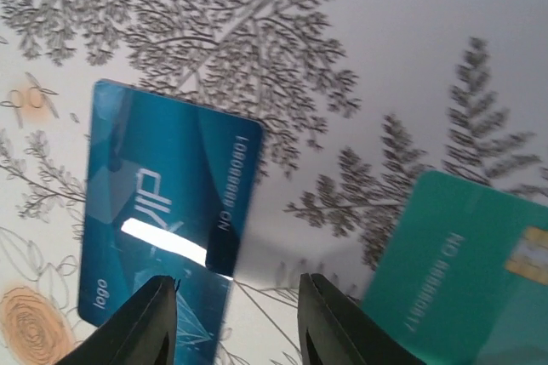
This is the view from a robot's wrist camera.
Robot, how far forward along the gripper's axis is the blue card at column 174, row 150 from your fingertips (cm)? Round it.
2 centimetres.

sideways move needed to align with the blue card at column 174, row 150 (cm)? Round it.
2 centimetres to the left to line up with the blue card at column 174, row 150.

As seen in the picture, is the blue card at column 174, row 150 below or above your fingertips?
The blue card at column 174, row 150 appears above the fingertips in the picture.

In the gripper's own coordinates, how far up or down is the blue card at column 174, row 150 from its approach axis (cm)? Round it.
In the gripper's frame, the vertical correction needed to align with the blue card at column 174, row 150 is 3 centimetres up.

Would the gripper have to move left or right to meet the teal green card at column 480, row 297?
Pretty sure it's right.

